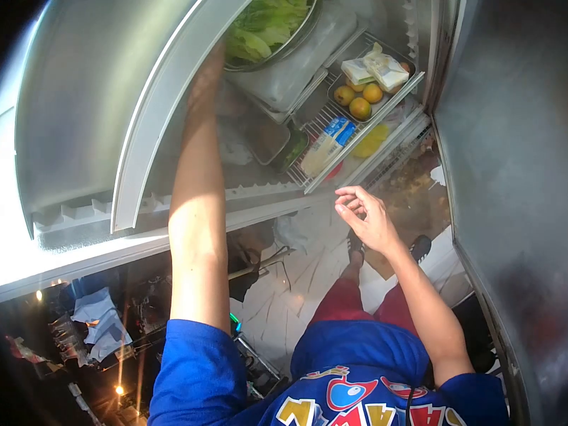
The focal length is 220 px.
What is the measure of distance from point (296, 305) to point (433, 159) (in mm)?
1392

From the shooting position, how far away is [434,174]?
0.984 meters

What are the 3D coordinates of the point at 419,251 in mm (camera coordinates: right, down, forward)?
(748, 224, 1042)

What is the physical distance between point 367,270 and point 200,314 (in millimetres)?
1213

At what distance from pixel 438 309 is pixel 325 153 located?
0.451m

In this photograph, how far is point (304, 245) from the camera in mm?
1455

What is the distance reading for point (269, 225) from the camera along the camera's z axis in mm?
1541

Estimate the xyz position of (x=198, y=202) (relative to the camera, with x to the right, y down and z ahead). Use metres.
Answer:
(-0.107, -0.013, 0.259)

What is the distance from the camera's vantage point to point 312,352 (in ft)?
1.443

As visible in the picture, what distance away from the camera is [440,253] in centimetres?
101.0

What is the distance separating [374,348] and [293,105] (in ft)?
1.899

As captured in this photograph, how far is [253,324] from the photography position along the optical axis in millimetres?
1893

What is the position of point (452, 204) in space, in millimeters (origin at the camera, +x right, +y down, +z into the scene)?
(657, -32, 674)

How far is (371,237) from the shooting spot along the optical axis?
1.114 feet

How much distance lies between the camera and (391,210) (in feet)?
3.720

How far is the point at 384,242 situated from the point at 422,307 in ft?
0.451

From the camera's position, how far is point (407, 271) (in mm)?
311
